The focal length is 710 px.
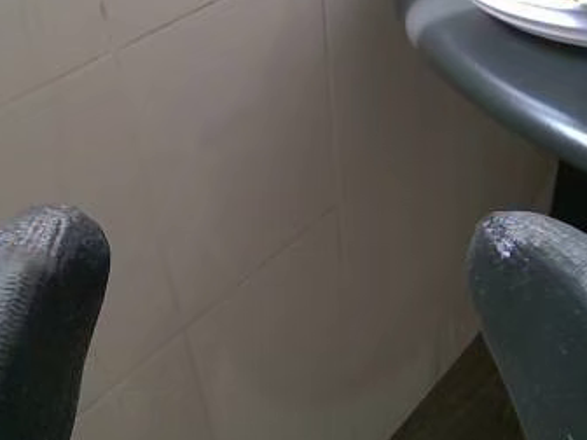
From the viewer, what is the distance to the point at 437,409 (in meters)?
1.033

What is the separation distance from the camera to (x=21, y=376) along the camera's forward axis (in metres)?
0.067

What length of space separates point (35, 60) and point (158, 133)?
11.1cm

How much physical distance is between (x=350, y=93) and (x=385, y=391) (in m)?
0.492

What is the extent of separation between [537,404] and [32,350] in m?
0.058

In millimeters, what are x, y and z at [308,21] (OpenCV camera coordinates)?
(11, -154, 543)

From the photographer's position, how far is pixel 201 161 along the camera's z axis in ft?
1.693

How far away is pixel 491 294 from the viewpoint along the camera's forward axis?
10.1 centimetres

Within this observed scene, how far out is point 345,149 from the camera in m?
0.656

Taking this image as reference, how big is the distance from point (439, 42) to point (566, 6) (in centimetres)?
8.8

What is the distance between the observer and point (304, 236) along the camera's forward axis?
66.3 cm

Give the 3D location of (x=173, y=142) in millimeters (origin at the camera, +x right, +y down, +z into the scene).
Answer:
(-83, -54, 486)

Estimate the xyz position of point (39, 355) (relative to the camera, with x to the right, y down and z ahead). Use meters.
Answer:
(-0.026, 0.014, 0.072)

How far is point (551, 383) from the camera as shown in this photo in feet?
0.274

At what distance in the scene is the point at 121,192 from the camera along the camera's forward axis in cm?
46.8

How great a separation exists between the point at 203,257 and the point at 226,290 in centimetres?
5.4

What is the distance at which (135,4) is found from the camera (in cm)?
41.5

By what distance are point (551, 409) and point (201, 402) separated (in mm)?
592
